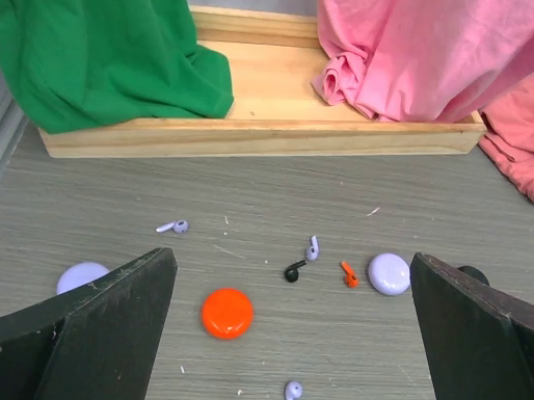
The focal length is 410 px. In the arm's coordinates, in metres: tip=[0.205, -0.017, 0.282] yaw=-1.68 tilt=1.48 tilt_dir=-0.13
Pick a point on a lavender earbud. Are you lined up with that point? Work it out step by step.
Lavender earbud: pixel (293, 388)
Spot straight below the gripper: (226, 394)
Error right in the picture ≈ 0.061 m
Error up in the picture ≈ 0.007 m
Picture right, in the arm's axes = (cos(yaw), sin(yaw)) = (cos(-1.68), sin(-1.68)) = (-0.109, -0.994)
Picture up, in the arm's axes = (-sin(yaw), cos(yaw)) = (0.994, -0.109)
Move = error right × picture right + error up × picture up = 0.061 × (-0.109, -0.994) + 0.007 × (0.994, -0.109) = (0.000, -0.061) m
Goal = tip + move = (0.205, -0.017) + (0.000, -0.061) = (0.205, -0.078) m
Distance to move = √(0.000² + (-0.061)²) = 0.061 m
Lined up (within 0.02 m)? 0.061 ≥ 0.02, so no
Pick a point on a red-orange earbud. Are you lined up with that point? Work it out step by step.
Red-orange earbud: pixel (351, 281)
Spot straight below the gripper: (226, 394)
Error right in the picture ≈ 0.124 m
Error up in the picture ≈ 0.118 m
Picture right, in the arm's axes = (cos(yaw), sin(yaw)) = (cos(-1.68), sin(-1.68)) = (-0.109, -0.994)
Picture up, in the arm's axes = (-sin(yaw), cos(yaw)) = (0.994, -0.109)
Move = error right × picture right + error up × picture up = 0.124 × (-0.109, -0.994) + 0.118 × (0.994, -0.109) = (0.104, -0.136) m
Goal = tip + move = (0.205, -0.017) + (0.104, -0.136) = (0.309, -0.153) m
Distance to move = √(0.104² + (-0.136)²) = 0.171 m
Lined up (within 0.02 m)? 0.171 ≥ 0.02, so no
